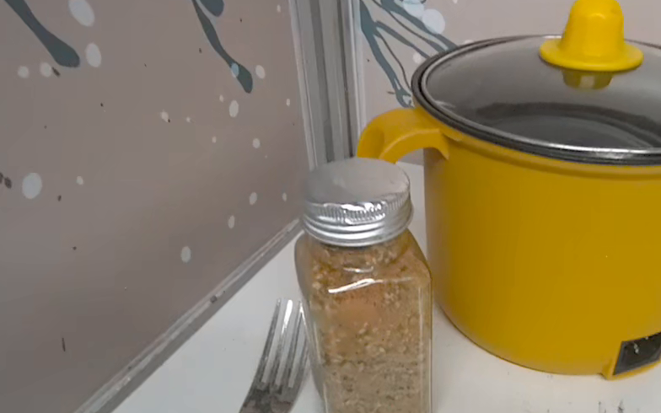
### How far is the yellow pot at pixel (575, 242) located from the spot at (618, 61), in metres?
Around 0.084 metres

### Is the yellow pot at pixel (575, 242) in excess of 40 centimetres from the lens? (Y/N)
N

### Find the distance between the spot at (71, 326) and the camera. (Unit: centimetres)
Around 35.4 centimetres

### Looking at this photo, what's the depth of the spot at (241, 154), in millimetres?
Around 464 millimetres

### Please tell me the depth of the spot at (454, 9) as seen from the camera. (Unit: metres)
Around 0.469 metres

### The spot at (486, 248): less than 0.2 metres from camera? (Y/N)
N

